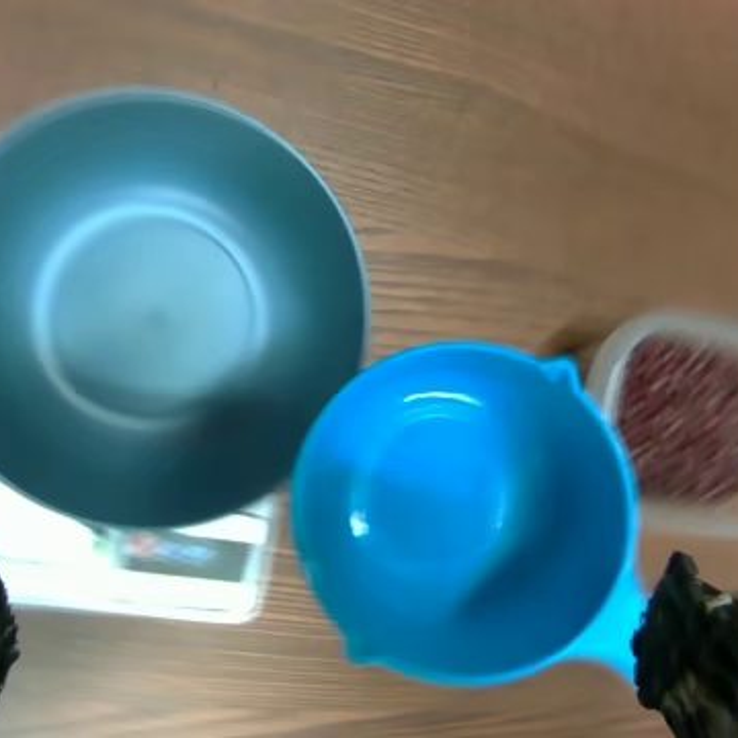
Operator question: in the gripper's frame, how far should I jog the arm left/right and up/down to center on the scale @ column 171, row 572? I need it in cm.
It's 8.6cm left and 17.0cm down.
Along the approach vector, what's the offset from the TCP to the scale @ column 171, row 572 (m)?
About 0.189m, forward only.
